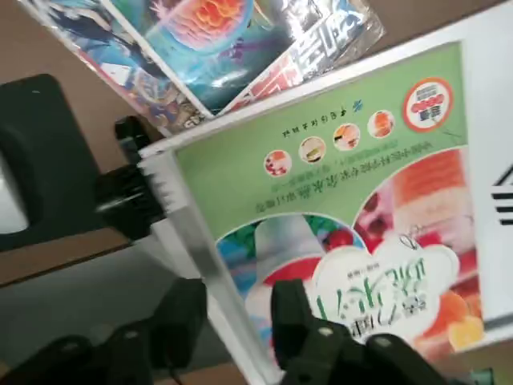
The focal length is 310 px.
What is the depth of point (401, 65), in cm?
17.4
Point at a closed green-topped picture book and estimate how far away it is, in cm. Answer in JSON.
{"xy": [321, 151], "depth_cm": 18.4}
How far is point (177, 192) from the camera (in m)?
0.196
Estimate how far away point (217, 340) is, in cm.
41.4
